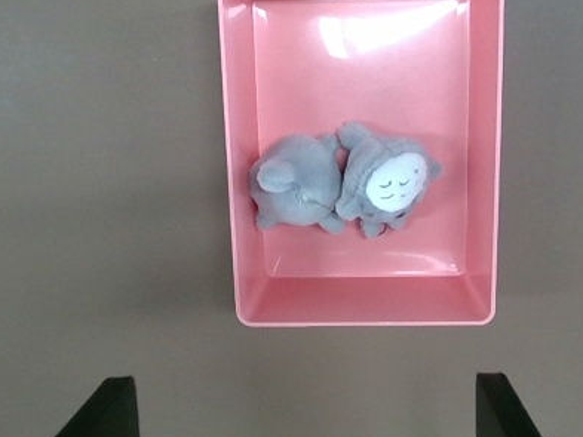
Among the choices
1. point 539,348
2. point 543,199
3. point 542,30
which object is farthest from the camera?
point 539,348

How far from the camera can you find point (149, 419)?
71.5cm

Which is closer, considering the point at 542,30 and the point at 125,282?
the point at 542,30

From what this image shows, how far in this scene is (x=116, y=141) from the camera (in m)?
0.627

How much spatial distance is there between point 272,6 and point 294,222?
0.220 metres

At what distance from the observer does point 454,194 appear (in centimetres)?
59.7

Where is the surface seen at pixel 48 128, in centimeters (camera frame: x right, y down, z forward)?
(-25.9, -9.8, 63.3)

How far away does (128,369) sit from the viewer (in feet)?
2.298

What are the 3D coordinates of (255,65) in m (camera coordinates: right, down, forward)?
(-0.036, -0.158, 0.589)

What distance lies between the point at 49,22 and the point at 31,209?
0.204 metres

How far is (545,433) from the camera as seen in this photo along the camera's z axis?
0.658m

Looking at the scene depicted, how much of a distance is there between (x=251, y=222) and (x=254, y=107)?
0.390 ft

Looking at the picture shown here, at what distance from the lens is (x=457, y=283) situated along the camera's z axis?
1.990 ft

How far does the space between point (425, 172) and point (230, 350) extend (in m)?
0.306

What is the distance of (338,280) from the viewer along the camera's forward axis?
0.634 m

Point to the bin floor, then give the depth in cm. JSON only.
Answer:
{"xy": [361, 142], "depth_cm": 56.1}

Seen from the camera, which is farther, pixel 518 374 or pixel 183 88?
pixel 518 374

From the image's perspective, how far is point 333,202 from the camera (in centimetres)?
56.5
